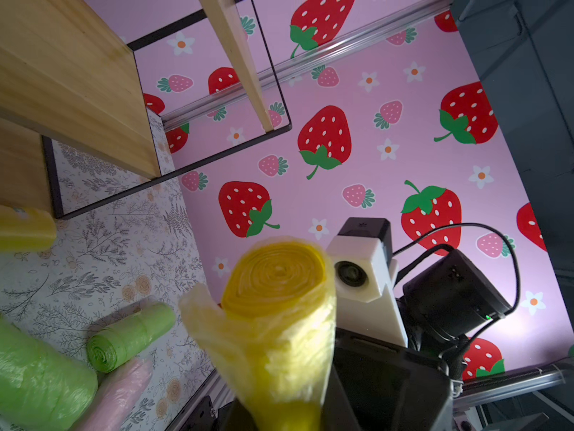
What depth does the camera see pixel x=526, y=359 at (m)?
0.603 m from the camera.
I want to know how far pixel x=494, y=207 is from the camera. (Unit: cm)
Close to 63.9 cm.
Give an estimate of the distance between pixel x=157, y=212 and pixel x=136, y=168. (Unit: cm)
Looks like 32.2 cm.
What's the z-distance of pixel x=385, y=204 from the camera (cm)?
I'd estimate 68.7 cm.
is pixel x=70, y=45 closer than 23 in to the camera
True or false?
True.
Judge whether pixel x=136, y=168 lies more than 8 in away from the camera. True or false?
True.
